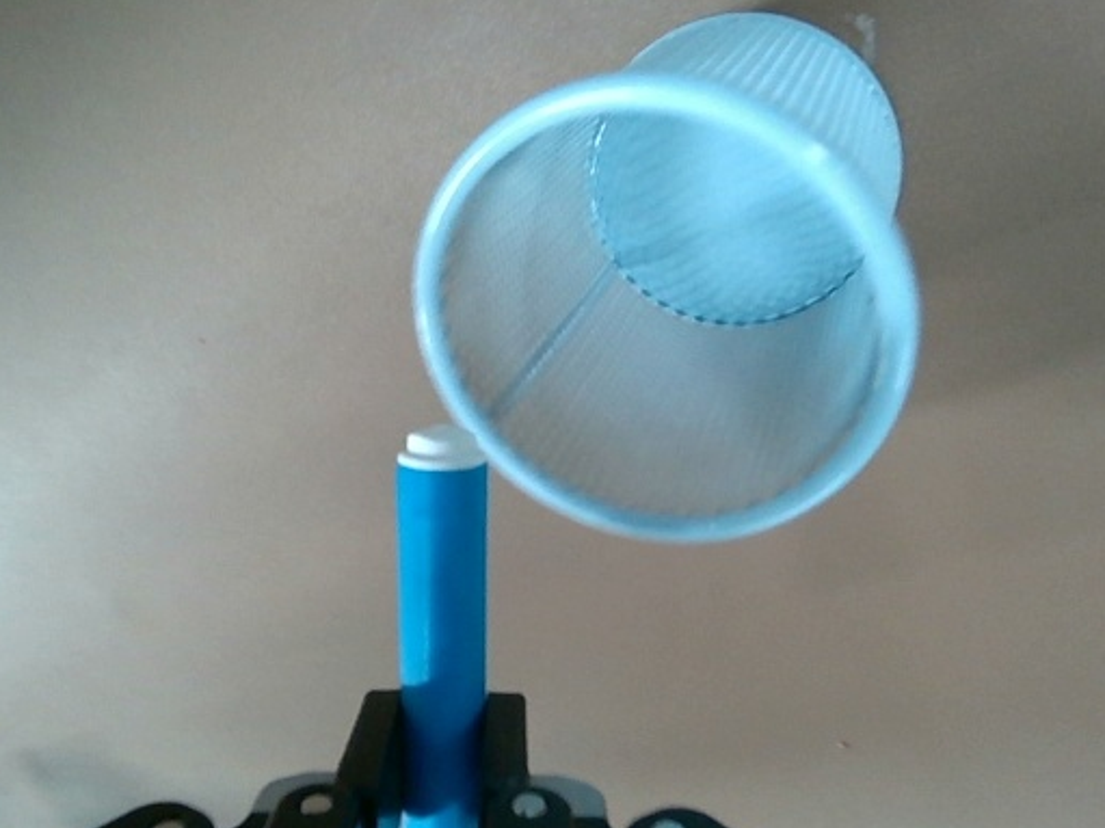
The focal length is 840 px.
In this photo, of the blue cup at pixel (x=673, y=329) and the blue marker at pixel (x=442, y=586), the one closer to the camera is the blue marker.
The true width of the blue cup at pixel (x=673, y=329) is 8.5 cm.
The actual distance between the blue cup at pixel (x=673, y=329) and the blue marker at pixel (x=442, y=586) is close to 12.6 cm.
